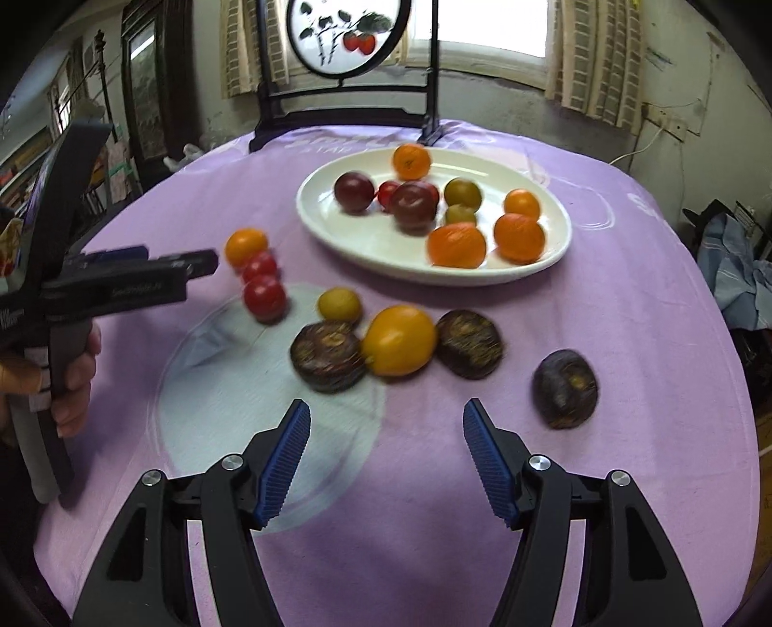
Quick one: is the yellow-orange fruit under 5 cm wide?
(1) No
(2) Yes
(2) Yes
